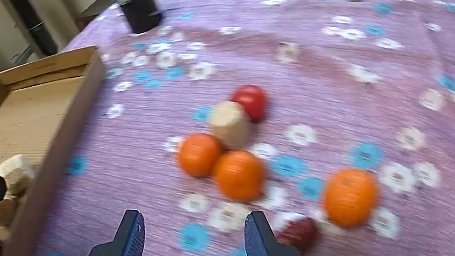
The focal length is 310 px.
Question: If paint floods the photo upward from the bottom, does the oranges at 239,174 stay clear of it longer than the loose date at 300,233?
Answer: yes

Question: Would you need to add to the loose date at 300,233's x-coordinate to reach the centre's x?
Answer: no

